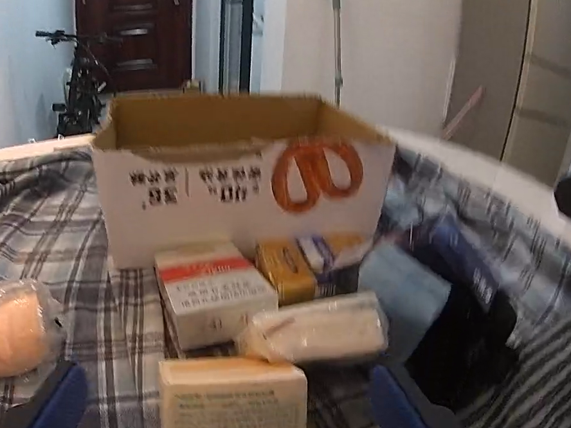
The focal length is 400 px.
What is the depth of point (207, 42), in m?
3.180
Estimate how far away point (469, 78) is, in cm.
152.7
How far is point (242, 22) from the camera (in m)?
2.248
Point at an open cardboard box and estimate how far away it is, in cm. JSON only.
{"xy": [243, 195], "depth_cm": 26.6}
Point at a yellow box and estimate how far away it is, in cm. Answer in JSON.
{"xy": [288, 269], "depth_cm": 25.8}
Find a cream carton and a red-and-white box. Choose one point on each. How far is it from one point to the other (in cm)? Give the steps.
Cream carton: pixel (233, 423), depth ≈ 12.9 cm
Red-and-white box: pixel (214, 292), depth ≈ 21.5 cm
Offset in the image plane ≈ 4.0 cm
Depth offset = 21.5 − 12.9 = 8.6 cm
Distance = √(offset in the image plane² + depth offset²) = √(4.0² + 8.6²) = 9.5 cm
